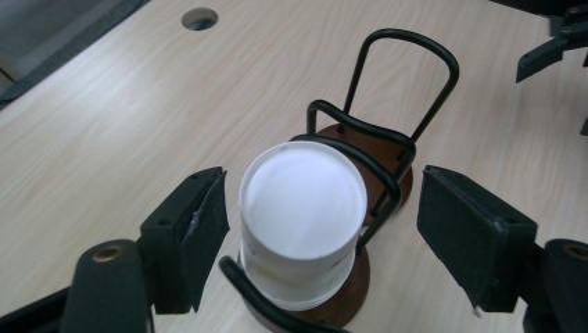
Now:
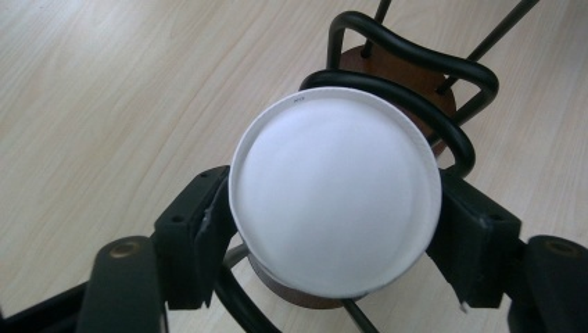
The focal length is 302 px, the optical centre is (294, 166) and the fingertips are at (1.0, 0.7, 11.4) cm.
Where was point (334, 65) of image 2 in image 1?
[311, 132]
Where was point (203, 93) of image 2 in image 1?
[210, 157]
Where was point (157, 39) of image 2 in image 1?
[177, 115]
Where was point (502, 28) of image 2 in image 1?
[430, 113]
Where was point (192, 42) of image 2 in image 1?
[205, 118]
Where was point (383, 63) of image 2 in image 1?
[355, 137]
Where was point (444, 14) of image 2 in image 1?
[401, 103]
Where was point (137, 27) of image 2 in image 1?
[163, 106]
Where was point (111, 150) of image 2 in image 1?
[130, 200]
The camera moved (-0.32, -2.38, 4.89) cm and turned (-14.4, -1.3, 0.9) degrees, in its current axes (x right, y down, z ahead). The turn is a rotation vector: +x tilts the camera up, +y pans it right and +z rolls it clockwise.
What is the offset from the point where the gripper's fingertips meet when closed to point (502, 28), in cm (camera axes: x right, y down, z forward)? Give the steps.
In image 1: (430, 113)
Lens distortion: small
Without the rotation = (430, 113) rotated by (14.4, 1.3, -0.9) degrees = (448, 26)
Disparity in x = 448 - 502 = -54 px
Pixels from centre = 448 - 294 = 154 px
Depth = (focal length * move right - pixels from centre * move ahead) / disparity = (302 * (-0.32) - 154 * 4.89) / (-54) = (-96.64 - 753.06) / (-54) = -849.7 / (-54) = 15.7 cm
Right of the camera: about 11.0 cm
Down from the camera: about -7.3 cm
Offset = (right, down, depth) - fingertips = (11.0, -7.3, 15.7) - (1.0, 0.7, 11.4) = (10.0, -8.0, 4.3) cm
Between the fingers? no
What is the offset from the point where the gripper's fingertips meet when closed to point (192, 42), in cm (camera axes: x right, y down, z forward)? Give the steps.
In image 1: (205, 118)
Lens distortion: small
Without the rotation = (205, 118) rotated by (14.4, 1.3, -0.9) degrees = (205, 37)
Disparity in x = 205 - 192 = 13 px
Pixels from centre = 205 - 294 = -89 px
Depth = (focal length * move right - pixels from centre * move ahead) / disparity = (302 * (-0.32) - (-89) * 4.89) / 13 = (-96.64 - (-435.21)) / 13 = 338.57 / 13 = 26.0 cm
Right of the camera: about -8.9 cm
Down from the camera: about -10.8 cm
Offset = (right, down, depth) - fingertips = (-8.9, -10.8, 26.0) - (1.0, 0.7, 11.4) = (-9.9, -11.5, 14.6) cm
Between the fingers? no
